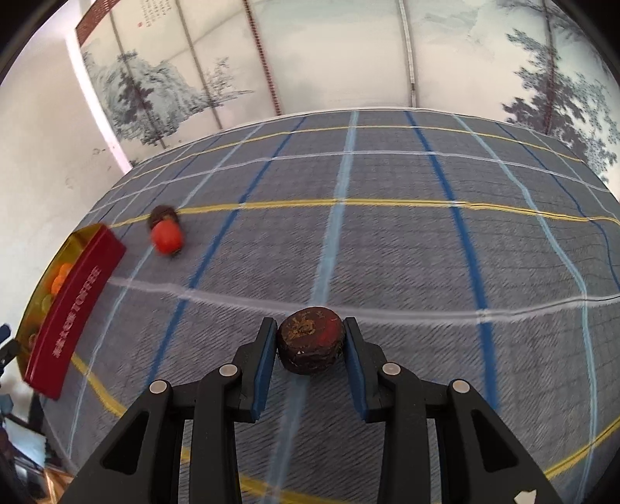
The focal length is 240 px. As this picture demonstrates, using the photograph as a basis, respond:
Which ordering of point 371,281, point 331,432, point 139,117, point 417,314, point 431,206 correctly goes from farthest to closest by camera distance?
point 139,117
point 431,206
point 371,281
point 417,314
point 331,432

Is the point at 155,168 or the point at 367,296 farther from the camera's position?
the point at 155,168

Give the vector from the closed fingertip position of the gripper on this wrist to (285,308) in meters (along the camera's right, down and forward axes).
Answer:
(-0.016, -0.008, 0.018)

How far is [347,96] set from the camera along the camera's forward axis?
2.199ft

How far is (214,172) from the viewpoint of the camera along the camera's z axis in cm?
32.6

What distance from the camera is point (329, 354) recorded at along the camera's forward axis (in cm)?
9.7

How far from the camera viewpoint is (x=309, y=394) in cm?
10.9

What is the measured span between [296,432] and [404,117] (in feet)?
1.52

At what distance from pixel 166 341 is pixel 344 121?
0.42m

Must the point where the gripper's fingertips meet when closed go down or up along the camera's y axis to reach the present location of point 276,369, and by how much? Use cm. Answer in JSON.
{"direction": "down", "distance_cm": 2.2}

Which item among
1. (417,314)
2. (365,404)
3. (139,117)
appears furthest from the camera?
(139,117)

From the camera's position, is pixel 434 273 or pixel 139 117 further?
pixel 139 117

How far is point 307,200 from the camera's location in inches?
8.64

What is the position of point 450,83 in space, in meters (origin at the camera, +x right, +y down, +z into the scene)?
(0.444, -0.566, 0.488)

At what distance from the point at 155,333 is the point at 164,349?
20 mm

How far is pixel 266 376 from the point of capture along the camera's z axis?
0.271ft

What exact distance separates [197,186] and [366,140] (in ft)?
0.82

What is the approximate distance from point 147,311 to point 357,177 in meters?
0.24

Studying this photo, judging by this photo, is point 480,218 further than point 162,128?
No

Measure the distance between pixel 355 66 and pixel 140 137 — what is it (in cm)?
146.7

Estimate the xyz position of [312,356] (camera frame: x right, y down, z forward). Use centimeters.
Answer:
(0.2, 3.9, 9.5)

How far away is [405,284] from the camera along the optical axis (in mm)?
140

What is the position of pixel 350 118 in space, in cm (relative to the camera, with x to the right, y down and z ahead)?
(7.6, -26.4, 37.5)

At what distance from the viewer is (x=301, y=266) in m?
0.17

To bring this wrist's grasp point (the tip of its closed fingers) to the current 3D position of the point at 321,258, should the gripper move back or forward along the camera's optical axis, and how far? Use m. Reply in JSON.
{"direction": "forward", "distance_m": 0.040}

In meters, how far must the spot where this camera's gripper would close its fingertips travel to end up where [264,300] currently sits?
0.04

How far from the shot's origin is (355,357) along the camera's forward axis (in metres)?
0.09
